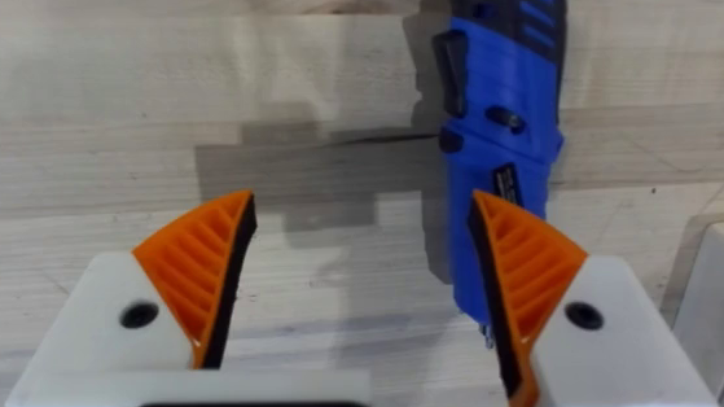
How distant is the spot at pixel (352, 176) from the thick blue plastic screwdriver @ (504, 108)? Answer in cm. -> 8.0 cm
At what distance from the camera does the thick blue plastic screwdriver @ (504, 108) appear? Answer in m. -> 0.193 m
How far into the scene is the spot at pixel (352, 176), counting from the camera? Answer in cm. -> 23.6 cm
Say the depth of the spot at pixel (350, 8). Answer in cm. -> 20.3 cm
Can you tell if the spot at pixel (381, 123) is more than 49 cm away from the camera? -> nope
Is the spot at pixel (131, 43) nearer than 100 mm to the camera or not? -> nope
